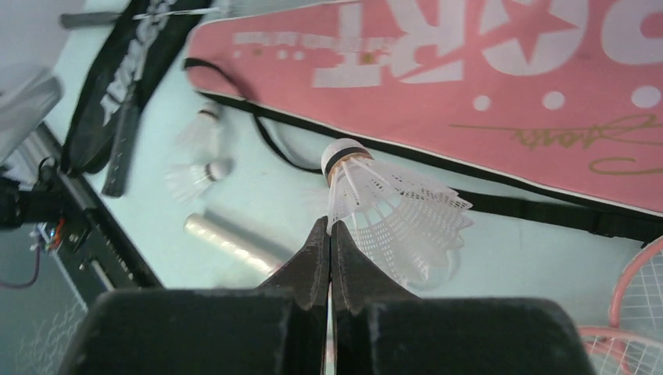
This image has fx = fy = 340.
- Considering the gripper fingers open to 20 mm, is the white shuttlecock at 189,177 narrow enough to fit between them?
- No
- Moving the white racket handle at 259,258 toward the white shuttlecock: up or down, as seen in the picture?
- Up
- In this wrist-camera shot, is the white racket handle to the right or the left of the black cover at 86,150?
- Right
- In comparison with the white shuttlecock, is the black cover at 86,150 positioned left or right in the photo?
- Left
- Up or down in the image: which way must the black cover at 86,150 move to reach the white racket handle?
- Down
